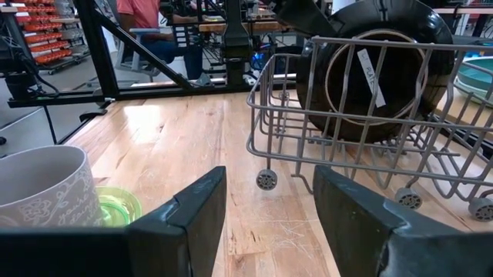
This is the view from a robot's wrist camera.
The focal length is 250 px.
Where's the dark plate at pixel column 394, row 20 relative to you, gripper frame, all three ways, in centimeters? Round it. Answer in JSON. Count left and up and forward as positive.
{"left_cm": -17, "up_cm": 8, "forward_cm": 24}
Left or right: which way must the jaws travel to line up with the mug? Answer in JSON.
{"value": "left"}
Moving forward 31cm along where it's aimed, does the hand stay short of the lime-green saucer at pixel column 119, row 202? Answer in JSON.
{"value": false}
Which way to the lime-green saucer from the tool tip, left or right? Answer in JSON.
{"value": "left"}
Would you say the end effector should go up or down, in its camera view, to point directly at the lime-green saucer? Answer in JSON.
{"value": "down"}
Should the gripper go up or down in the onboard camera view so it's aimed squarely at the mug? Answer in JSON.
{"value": "down"}
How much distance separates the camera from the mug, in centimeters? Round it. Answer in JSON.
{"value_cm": 22}
